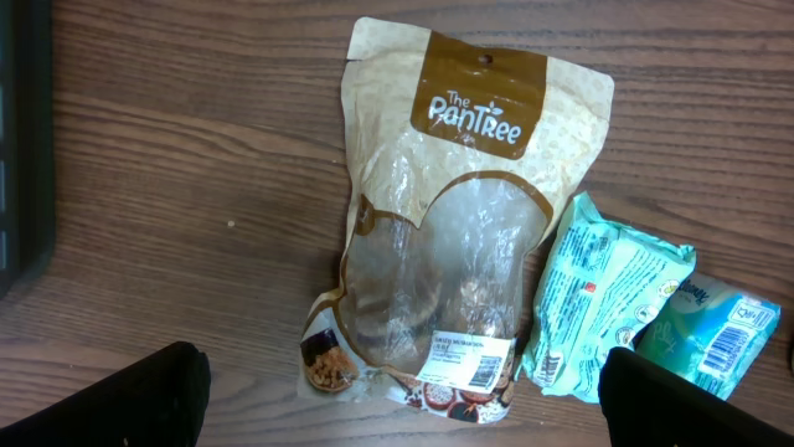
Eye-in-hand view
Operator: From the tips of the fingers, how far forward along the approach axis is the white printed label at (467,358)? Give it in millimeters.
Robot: Looks like 102 millimeters.
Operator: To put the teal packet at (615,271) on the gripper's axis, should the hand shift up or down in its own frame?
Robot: Shift down.
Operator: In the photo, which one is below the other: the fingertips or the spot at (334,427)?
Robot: The spot at (334,427) appears below the fingertips in the photo.
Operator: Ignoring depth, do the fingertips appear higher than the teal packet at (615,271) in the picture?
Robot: No.
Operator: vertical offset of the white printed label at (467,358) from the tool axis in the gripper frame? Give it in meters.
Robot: Move 0.097 meters down.
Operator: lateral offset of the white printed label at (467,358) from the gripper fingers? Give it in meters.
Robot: From here, 0.040 meters right.
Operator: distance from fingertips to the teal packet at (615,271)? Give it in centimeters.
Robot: The gap is 17.9 centimeters.
